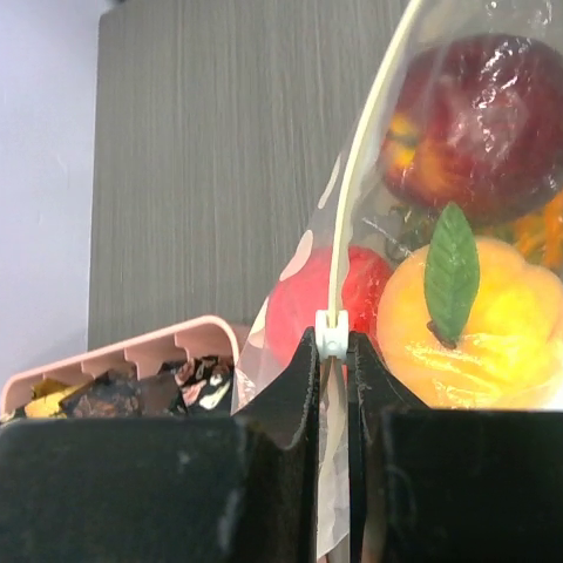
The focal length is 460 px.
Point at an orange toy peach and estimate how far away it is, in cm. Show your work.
Location: (474, 321)
Opposite edges: (394, 272), (558, 386)
Size in the image = √((558 - 394)² + (386 - 272)²) = 200 px
True size ≈ 7.6 cm
Distance from the camera = focal length × true size / size in the image = 460 × 7.6 / 200 = 17.5 cm
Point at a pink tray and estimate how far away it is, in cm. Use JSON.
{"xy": [205, 334], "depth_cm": 35.0}
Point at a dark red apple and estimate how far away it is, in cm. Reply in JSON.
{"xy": [487, 135], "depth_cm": 16.9}
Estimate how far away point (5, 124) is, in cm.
47.6
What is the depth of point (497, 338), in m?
0.16
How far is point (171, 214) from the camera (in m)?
0.48
